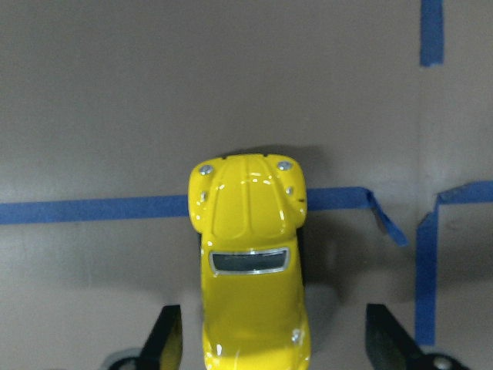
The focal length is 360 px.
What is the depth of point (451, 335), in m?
0.175
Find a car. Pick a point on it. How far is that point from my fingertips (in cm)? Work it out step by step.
Where the fingertips would meet: pixel (276, 314), depth: about 16.0 cm
Car: pixel (247, 198), depth: about 14.1 cm
Forward = object depth - fingertip depth = 14.1 - 16.0 = -1.9 cm
Right of the fingertips: about -1.3 cm
Down from the fingertips: about -5.3 cm
Straight-line distance = sqrt(forward^2 + right^2 + down^2) = sqrt((-1.9)^2 + (-1.3)^2 + (-5.3)^2) = 5.8 cm
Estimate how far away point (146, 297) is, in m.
0.174
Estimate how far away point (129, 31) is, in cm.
15.5
